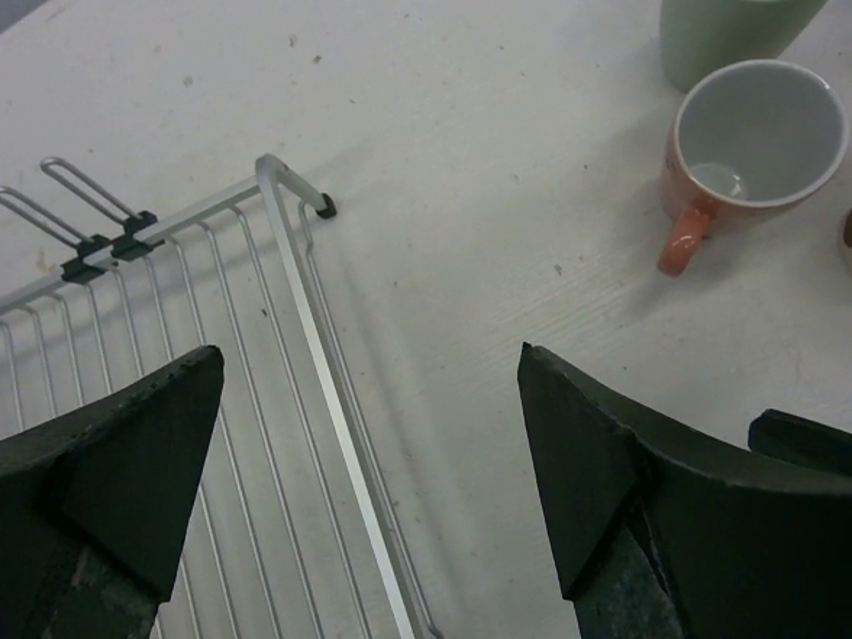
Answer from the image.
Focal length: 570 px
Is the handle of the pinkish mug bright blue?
No, it's orange-red
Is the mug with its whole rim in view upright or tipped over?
Upright
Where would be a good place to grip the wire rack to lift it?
By its thick outer frame, not the thin wires
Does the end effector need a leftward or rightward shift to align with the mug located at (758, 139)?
right
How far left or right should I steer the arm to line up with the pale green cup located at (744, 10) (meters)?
right: 0.162 m
